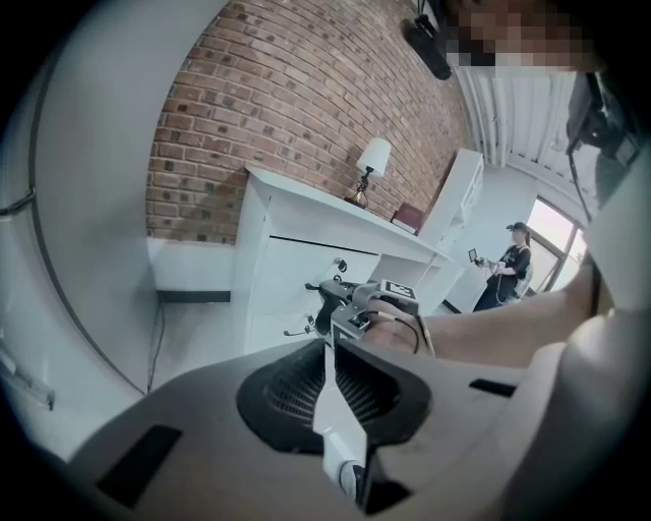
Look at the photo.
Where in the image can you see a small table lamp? <371, 164>
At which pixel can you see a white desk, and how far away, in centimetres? <296, 254>, 28.4 cm
